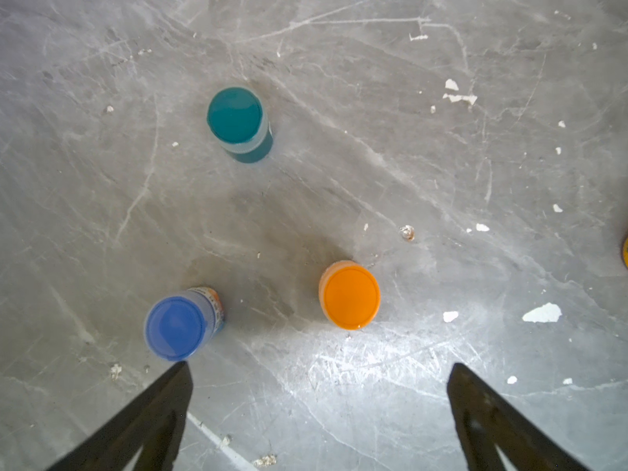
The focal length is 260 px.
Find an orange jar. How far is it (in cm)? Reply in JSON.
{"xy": [349, 287], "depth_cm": 14.3}
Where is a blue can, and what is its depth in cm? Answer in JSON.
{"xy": [186, 318], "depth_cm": 14.1}
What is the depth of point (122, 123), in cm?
17.9
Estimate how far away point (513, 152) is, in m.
0.183
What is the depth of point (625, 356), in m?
0.176
